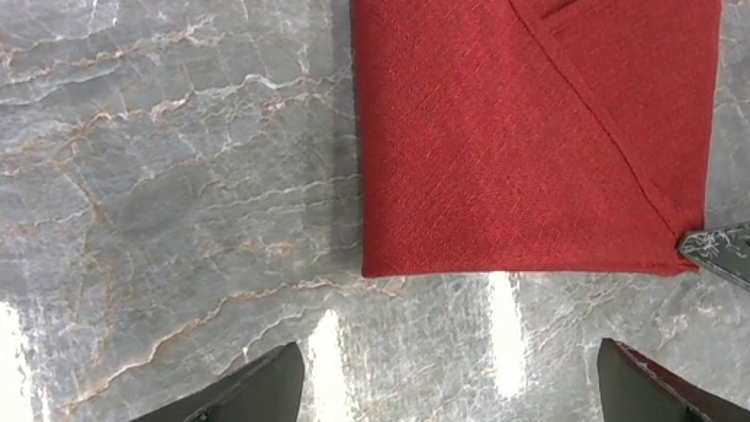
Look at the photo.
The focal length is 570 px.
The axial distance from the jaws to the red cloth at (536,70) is 0.179 m.
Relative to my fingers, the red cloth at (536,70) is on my right.
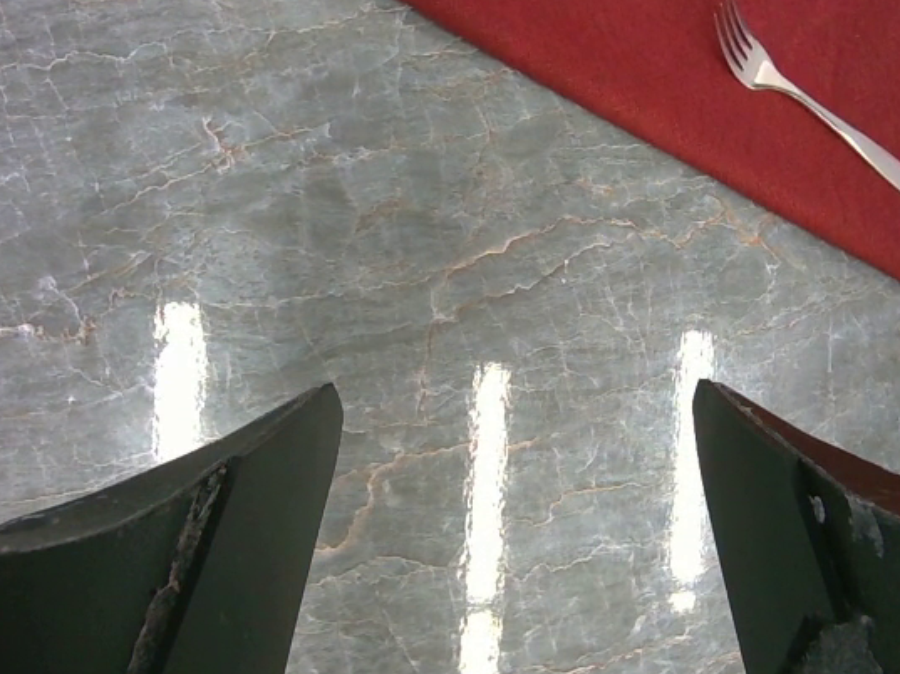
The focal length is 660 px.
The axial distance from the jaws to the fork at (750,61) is 0.254 m.
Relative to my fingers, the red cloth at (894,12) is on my right.
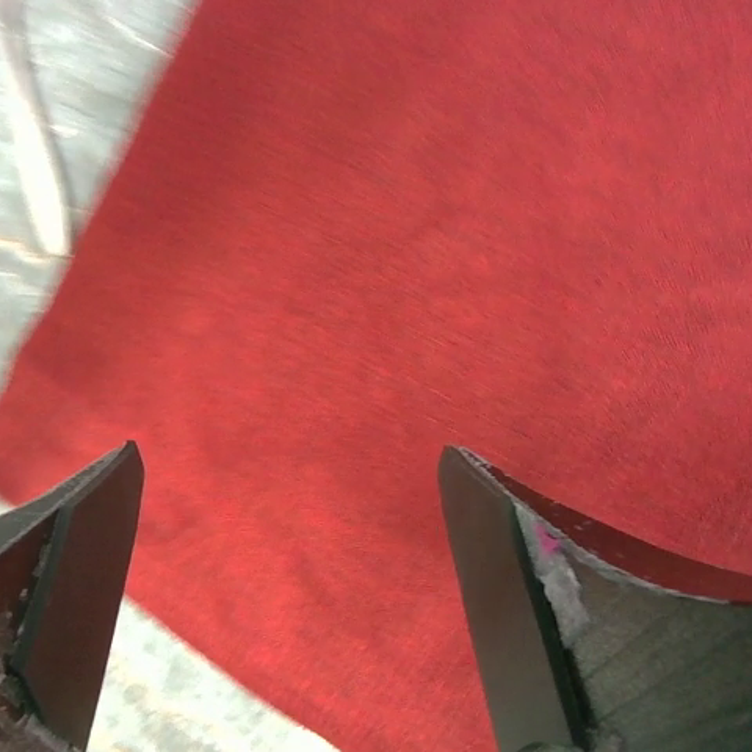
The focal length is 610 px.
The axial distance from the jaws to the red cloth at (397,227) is 0.125 m.
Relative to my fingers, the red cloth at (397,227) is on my right.
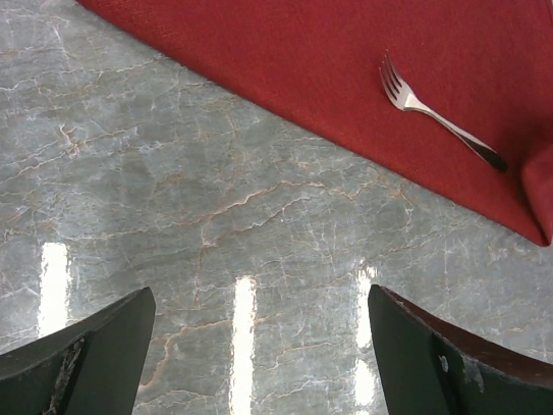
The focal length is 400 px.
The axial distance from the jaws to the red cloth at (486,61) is 0.322 m.
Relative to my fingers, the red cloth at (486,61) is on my right.
